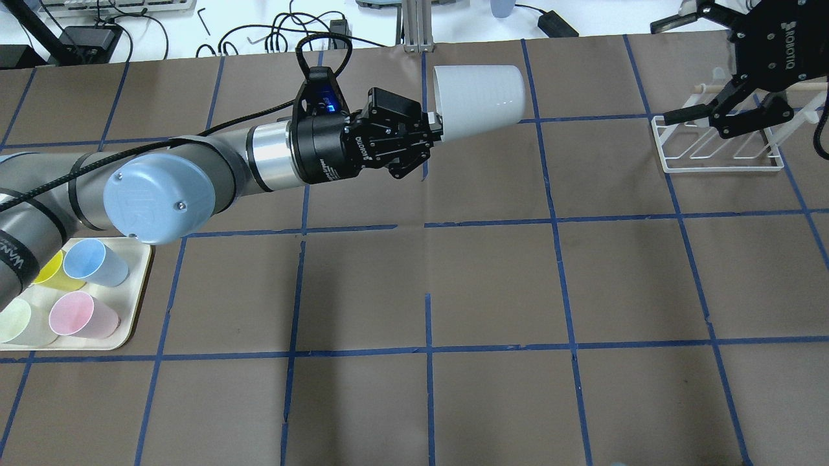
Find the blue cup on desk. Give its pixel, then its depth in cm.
(500, 8), 117.9 cm
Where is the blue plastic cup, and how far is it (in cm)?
(90, 260), 85.0 cm
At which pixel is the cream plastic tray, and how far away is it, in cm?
(125, 298), 85.2 cm
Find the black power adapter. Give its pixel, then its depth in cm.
(552, 24), 115.5 cm
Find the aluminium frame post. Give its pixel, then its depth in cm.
(418, 25), 99.7 cm
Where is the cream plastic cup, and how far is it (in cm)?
(35, 329), 77.8 cm
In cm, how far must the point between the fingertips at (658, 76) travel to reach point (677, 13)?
5.8
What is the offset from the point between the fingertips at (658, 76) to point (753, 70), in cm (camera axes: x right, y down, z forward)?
6.5, 0.9, -3.8
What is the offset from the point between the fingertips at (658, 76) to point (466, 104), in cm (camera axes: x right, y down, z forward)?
-19.1, 3.2, -1.5
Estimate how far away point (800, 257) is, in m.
0.823
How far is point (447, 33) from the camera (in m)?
1.203
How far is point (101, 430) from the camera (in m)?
0.762
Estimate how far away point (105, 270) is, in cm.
81.2
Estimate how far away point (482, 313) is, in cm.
80.5
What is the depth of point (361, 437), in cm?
73.5
